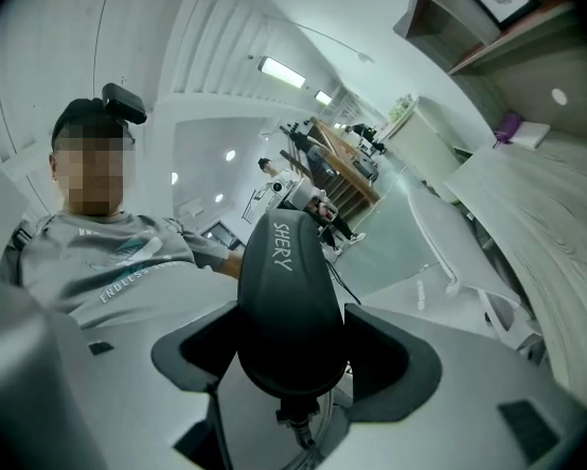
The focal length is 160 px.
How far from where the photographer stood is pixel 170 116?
3.607 ft

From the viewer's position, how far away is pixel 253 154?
439.1 centimetres

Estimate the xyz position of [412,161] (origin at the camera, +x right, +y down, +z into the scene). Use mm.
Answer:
(908, -544, 987)

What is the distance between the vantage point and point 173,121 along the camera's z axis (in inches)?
46.22

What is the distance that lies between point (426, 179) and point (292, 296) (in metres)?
1.475

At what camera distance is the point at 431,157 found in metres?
0.889

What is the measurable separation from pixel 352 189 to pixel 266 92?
2.311 m

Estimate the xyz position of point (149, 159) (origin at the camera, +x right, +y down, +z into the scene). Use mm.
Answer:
(-1522, -779, 1246)

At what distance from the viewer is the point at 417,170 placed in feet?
3.335

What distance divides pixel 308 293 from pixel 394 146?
1364 millimetres

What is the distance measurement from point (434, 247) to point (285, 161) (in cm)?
489.5

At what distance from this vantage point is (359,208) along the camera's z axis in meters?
2.915

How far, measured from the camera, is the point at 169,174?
1619mm

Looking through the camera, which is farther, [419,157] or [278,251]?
[419,157]

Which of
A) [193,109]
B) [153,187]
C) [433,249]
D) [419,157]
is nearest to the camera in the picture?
[433,249]

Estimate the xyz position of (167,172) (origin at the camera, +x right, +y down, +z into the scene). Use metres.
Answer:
(-1.540, -0.752, 1.579)

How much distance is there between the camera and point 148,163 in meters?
1.270

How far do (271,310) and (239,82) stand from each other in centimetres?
275.5

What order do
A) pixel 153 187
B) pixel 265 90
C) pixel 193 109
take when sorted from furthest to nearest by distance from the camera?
pixel 265 90 > pixel 153 187 > pixel 193 109

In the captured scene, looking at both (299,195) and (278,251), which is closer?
(278,251)

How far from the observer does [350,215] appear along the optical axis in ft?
10.226

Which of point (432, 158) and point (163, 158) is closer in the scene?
point (432, 158)

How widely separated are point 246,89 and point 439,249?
2886 mm
